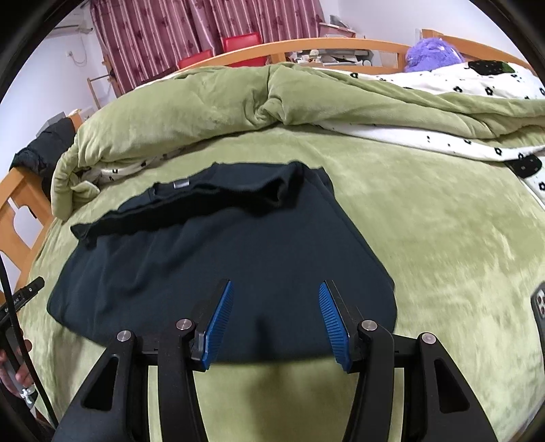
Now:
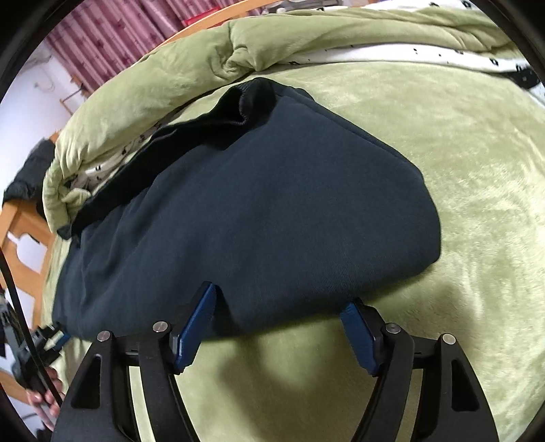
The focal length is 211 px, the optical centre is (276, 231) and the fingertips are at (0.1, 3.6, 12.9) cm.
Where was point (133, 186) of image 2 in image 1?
[167, 219]
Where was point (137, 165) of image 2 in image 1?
[174, 206]
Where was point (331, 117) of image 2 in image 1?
[345, 216]
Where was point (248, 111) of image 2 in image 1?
[283, 196]
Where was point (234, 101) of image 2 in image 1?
[275, 186]
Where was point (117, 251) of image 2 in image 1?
[145, 277]
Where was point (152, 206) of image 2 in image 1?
[186, 250]
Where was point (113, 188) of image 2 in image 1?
[142, 215]
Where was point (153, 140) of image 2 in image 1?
[194, 190]
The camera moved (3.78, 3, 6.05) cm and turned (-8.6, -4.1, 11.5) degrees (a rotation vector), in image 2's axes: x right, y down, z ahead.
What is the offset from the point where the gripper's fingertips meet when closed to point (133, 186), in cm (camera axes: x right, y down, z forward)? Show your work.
Match in image 1: (167, 219)
Lens distortion: too large to triangulate
Depth: about 21.0 cm
Right of the camera: about -17.6 cm
Down from the camera: about -5.6 cm
Offset = (right, down, depth) - fingertips = (-17.6, -5.6, 21.0) - (0.1, 3.6, 12.9) = (-17.7, -9.2, 8.1) cm
Is that point where the fingertips would close? no
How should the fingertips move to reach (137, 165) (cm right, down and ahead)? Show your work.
Match in image 1: (174, 206)
Lens distortion: too large to triangulate
Depth: about 19.2 cm
Right of the camera: about -15.8 cm
Down from the camera: about -7.5 cm
Offset = (right, down, depth) - fingertips = (-15.8, -7.5, 19.2) - (0.1, 3.6, 12.9) = (-15.9, -11.1, 6.3) cm
Is that point where the fingertips would close? no
